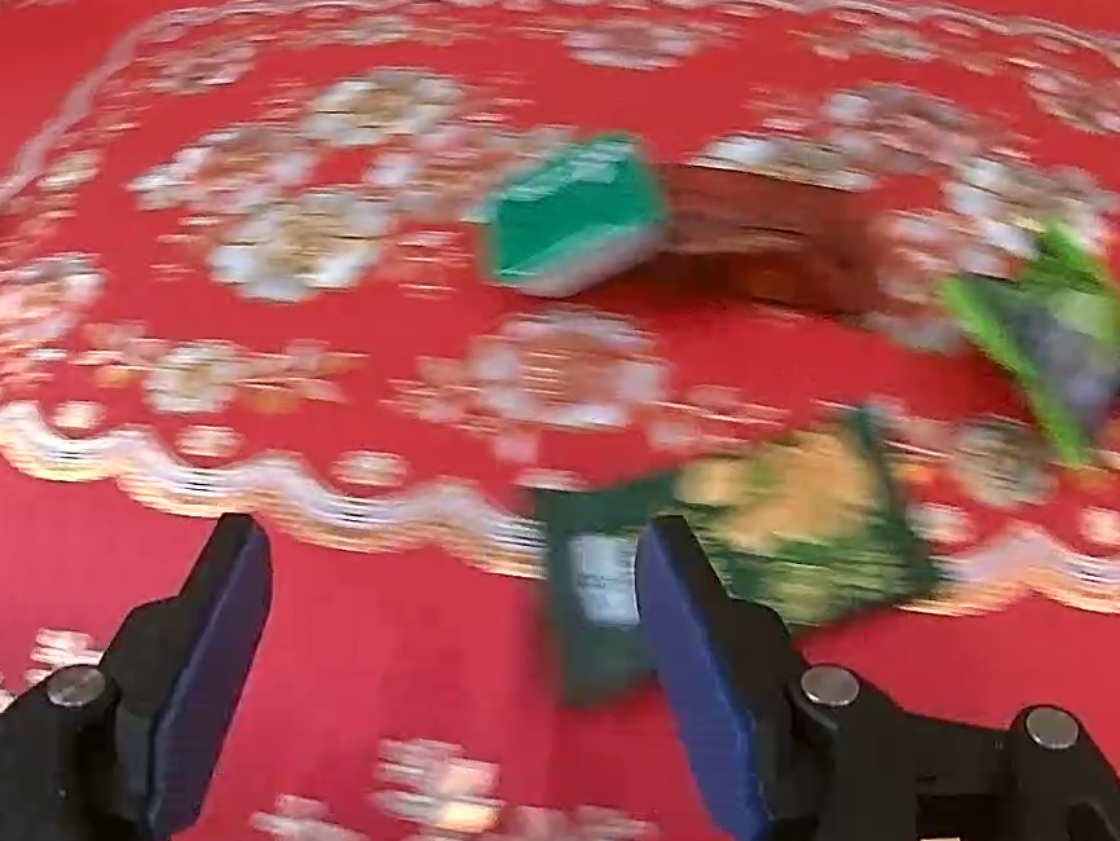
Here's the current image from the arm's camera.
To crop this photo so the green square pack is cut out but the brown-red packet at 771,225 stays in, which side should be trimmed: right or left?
left

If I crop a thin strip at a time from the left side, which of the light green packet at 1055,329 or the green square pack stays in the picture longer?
the light green packet

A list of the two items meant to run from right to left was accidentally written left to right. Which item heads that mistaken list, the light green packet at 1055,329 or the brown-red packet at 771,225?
the brown-red packet

